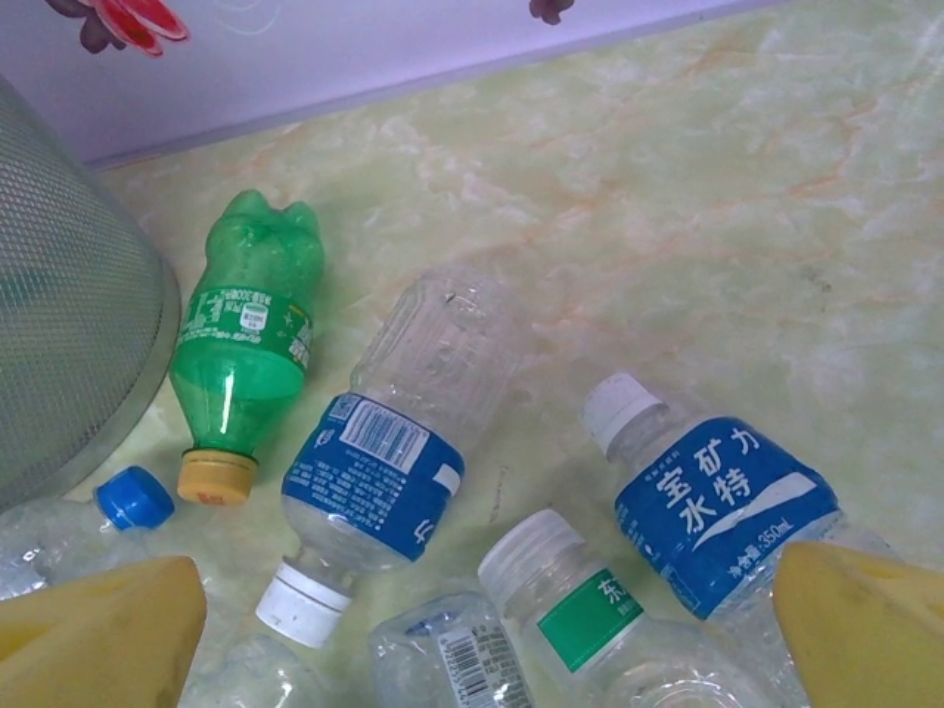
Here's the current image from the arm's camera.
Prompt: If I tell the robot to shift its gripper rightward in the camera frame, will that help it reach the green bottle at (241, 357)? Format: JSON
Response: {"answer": "no"}

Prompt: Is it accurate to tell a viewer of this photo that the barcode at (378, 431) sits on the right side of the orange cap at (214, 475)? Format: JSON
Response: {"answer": "yes"}

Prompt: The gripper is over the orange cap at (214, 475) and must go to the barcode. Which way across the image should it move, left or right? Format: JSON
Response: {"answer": "right"}

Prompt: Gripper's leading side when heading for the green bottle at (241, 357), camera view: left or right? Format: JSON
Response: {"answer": "left"}

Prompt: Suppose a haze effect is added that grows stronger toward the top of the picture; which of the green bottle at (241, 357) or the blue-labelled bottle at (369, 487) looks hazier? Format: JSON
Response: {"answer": "the green bottle"}

